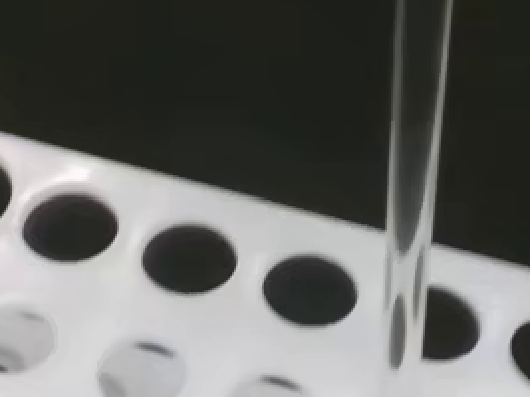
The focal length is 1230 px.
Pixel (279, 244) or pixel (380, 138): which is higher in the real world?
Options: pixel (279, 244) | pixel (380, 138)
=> pixel (279, 244)
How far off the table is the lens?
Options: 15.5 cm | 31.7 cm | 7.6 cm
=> 31.7 cm
